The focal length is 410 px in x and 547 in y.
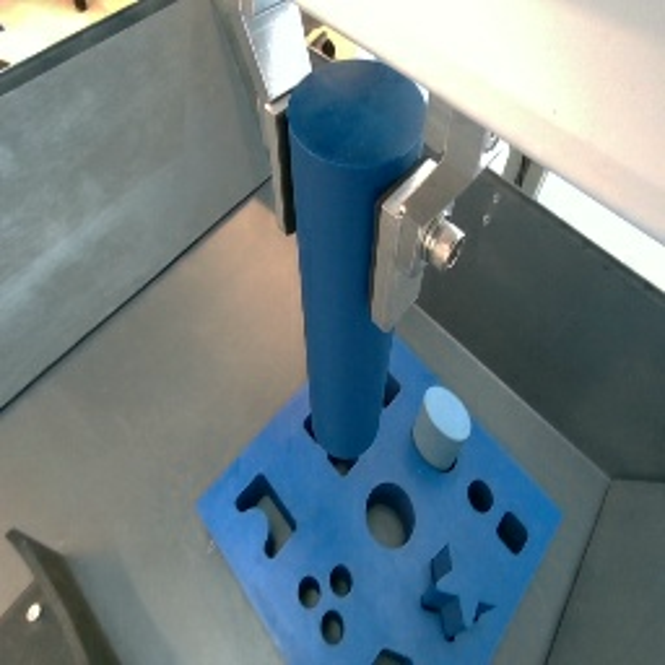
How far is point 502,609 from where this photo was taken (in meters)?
0.323

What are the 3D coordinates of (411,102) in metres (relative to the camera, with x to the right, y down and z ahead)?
(0.025, -0.049, 0.115)

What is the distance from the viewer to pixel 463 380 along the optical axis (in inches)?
18.33

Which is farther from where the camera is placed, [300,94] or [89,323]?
[89,323]

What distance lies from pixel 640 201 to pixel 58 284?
53.6cm

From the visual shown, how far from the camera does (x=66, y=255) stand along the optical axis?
467mm

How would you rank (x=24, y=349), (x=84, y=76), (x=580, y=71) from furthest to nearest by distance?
(x=84, y=76) → (x=24, y=349) → (x=580, y=71)

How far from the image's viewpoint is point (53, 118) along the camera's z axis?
460 mm

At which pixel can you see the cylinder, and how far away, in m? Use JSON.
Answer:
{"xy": [442, 427], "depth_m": 0.332}

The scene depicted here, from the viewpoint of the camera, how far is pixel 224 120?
56.3 cm

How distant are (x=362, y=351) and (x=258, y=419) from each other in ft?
0.983

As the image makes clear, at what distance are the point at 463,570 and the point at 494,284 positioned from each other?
230 mm

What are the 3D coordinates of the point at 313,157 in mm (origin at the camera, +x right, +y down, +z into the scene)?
(-3, -36, 111)

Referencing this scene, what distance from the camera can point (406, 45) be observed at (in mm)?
81

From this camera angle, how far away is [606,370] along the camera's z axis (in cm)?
38.0

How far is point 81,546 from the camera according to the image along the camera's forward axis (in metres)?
0.384

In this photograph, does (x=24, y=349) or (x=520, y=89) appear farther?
(x=24, y=349)

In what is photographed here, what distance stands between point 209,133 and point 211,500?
376mm
